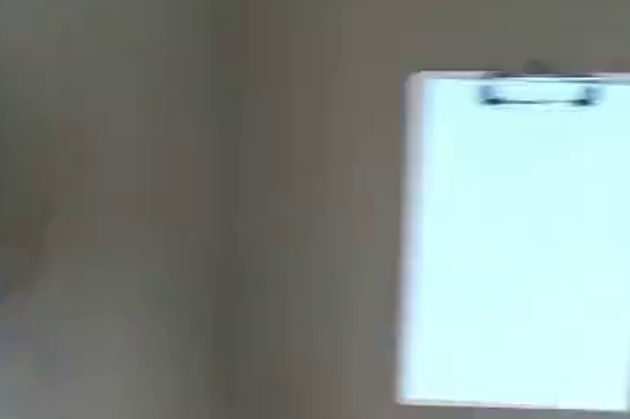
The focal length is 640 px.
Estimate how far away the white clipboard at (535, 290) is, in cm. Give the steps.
Physical size ≈ 30.0 cm
Endpoints: (531, 406), (543, 76)
Size in pixels = √((543 - 531)² + (406 - 76)²) = 330 px
Distance = focal length · physical size / size in pixels = 640 · 30.0 / 330 = 58.2 cm
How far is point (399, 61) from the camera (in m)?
0.558
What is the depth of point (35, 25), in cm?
57.7
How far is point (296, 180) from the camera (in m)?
0.585
